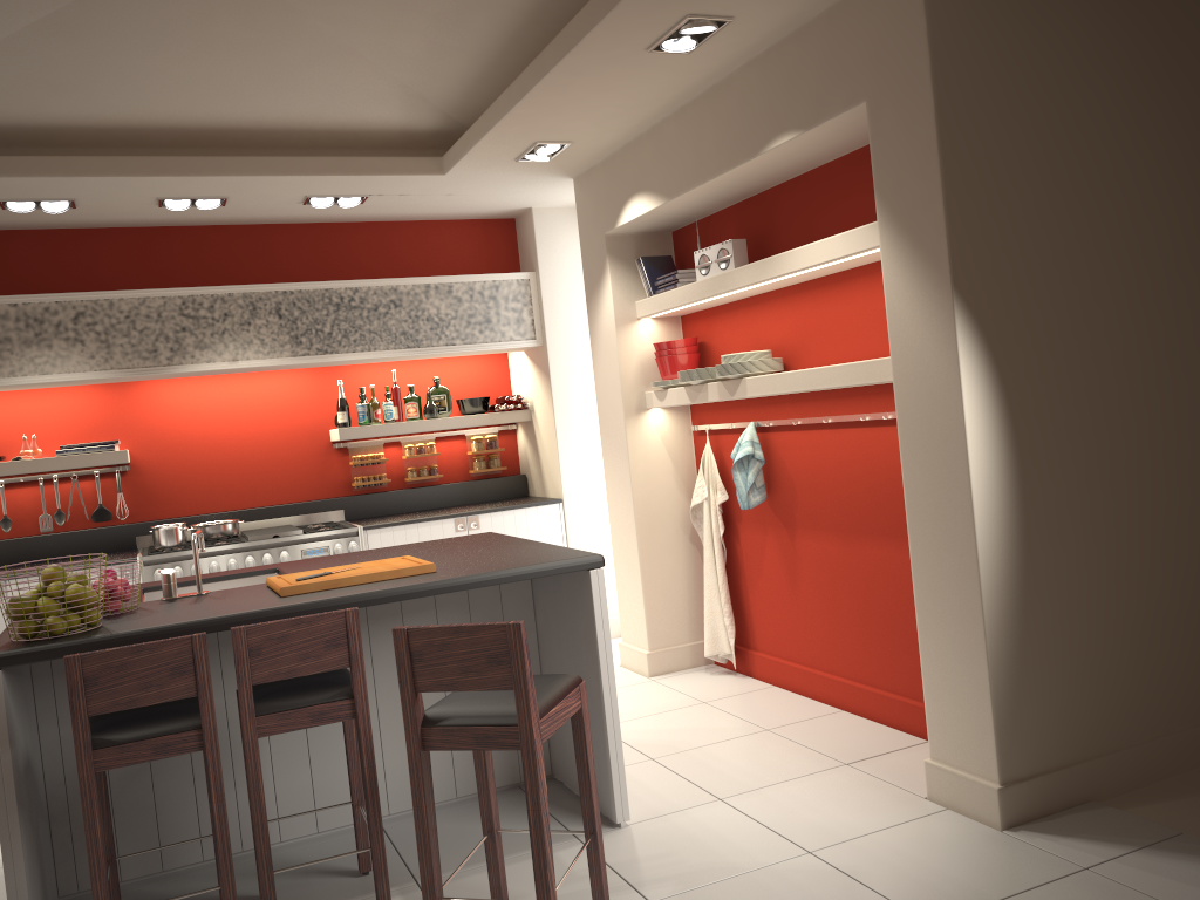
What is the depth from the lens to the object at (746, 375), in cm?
522.0
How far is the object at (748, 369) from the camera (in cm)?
521.9
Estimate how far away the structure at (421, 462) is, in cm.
746.1
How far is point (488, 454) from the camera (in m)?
7.59
